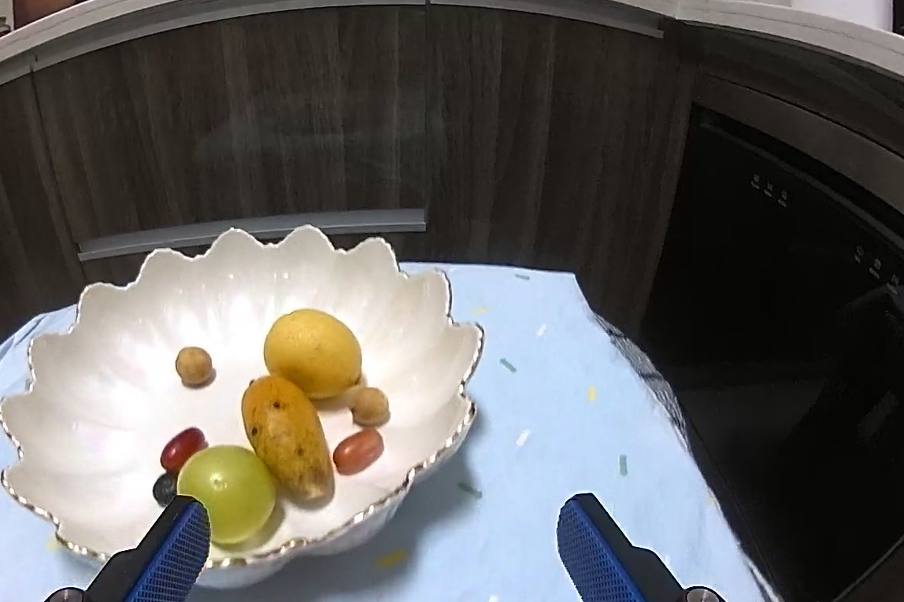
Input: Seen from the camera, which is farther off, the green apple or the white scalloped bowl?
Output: the white scalloped bowl
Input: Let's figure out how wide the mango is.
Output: 4 centimetres
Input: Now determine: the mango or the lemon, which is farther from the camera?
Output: the lemon
